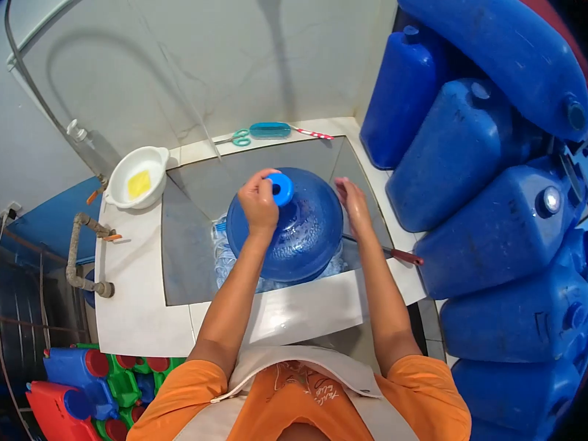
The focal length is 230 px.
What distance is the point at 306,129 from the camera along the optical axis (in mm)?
666

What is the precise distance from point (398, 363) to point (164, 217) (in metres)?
0.643

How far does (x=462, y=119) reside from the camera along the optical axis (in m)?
0.264

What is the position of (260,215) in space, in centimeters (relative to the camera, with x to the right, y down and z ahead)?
(-5.0, -0.7, 33.6)

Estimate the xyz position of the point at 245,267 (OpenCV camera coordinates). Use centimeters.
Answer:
(-7.4, 7.3, 34.0)

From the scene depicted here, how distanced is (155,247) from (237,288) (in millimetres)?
339

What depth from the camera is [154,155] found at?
53.1cm

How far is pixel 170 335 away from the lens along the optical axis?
0.437 metres

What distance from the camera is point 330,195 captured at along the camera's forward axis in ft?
1.604

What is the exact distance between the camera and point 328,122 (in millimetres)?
693

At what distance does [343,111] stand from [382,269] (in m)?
0.540

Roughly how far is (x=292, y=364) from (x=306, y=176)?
0.378m

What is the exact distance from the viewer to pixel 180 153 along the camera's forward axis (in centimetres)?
63.7

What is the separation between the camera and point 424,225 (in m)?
0.485

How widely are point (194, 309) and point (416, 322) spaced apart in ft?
2.034

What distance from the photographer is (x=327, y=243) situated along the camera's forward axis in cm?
45.6

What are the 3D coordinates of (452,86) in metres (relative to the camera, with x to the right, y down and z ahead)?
(0.276, -0.226, 0.264)
